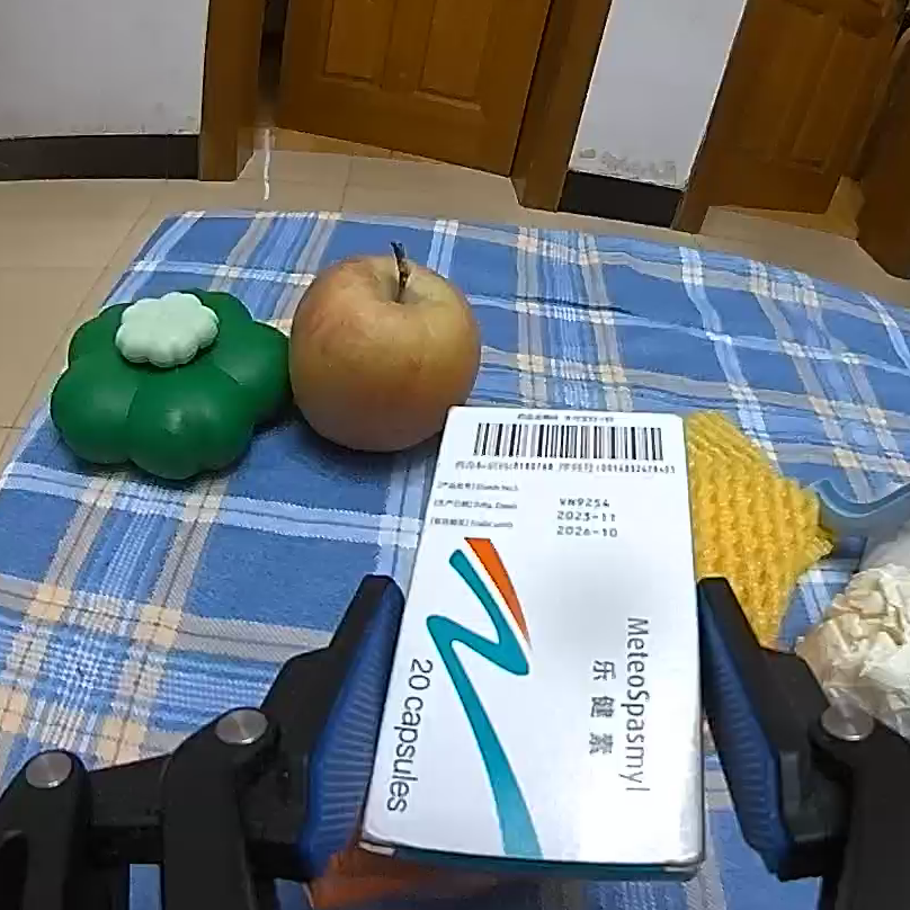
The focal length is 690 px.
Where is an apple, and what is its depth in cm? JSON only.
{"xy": [383, 348], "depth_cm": 21.2}
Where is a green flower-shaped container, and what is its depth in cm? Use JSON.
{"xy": [189, 419], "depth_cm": 20.4}
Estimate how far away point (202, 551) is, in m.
0.192
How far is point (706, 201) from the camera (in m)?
1.939
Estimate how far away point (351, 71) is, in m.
1.820
